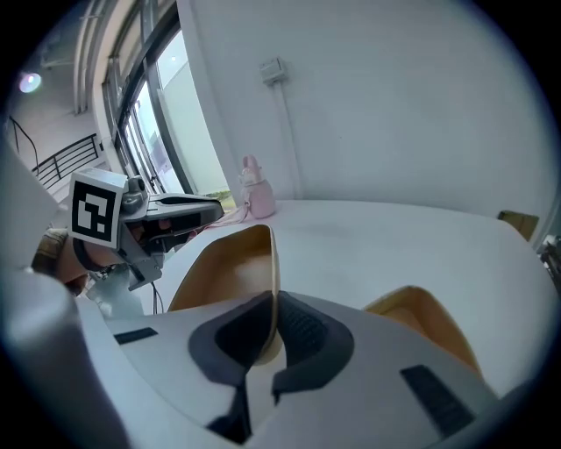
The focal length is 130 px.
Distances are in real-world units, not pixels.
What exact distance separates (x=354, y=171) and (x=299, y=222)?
28.5cm

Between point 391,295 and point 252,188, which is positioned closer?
point 391,295

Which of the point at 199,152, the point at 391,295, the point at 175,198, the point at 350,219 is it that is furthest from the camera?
the point at 199,152

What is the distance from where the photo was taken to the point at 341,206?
0.411m

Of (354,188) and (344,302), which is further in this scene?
(354,188)

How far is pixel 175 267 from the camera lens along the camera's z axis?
351mm

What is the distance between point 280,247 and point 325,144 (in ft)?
1.282

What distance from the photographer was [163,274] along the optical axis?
13.07 inches

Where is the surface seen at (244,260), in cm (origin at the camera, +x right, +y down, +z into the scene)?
(-4.8, 5.1, 18.6)

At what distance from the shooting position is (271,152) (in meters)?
0.504

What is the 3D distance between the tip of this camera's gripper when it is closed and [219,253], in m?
0.113

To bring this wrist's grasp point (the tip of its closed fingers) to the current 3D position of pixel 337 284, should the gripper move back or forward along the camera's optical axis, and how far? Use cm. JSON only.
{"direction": "forward", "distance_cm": 10.2}

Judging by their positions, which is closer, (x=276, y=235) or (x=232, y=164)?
(x=276, y=235)

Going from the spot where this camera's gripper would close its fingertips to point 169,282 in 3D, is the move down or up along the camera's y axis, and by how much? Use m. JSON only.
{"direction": "down", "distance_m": 0.112}

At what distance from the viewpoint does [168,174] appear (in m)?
1.335

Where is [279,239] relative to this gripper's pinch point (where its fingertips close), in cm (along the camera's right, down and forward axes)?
(0.9, -1.3, 24.3)

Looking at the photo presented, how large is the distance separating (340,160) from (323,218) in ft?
0.773

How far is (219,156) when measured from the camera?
0.575 meters

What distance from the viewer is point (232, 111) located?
446 millimetres

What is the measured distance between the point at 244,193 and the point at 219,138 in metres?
0.352

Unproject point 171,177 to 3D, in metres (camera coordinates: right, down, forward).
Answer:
(-1.350, -0.596, 1.353)

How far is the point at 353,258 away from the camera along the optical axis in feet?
0.795

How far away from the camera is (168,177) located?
1379 mm

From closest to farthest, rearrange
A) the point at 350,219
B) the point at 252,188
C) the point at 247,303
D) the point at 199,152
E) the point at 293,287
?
1. the point at 247,303
2. the point at 293,287
3. the point at 350,219
4. the point at 252,188
5. the point at 199,152

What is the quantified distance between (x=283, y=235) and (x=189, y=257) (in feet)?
1.022

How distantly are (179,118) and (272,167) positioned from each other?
1.235 meters

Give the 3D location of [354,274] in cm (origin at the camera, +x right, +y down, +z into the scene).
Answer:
(13.9, 9.0, 21.5)
